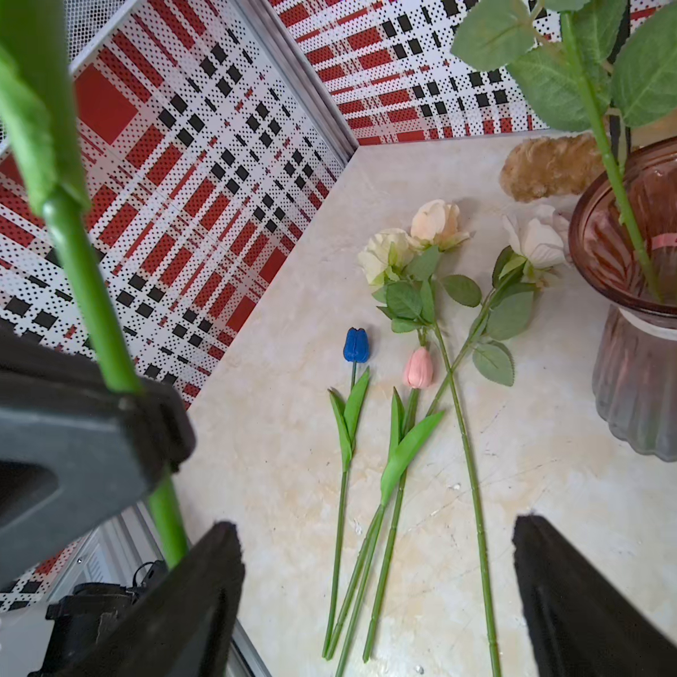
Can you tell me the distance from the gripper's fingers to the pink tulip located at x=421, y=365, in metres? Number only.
0.340
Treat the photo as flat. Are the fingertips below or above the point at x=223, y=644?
above
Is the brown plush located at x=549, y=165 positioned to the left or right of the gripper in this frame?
right
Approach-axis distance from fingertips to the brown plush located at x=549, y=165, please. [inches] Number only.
14.6
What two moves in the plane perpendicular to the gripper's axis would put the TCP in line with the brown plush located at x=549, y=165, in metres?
0.181 right, 0.056 up
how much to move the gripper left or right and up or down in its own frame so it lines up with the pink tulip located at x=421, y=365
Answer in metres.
0.051 right, 0.135 down
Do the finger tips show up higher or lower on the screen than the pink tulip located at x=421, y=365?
lower
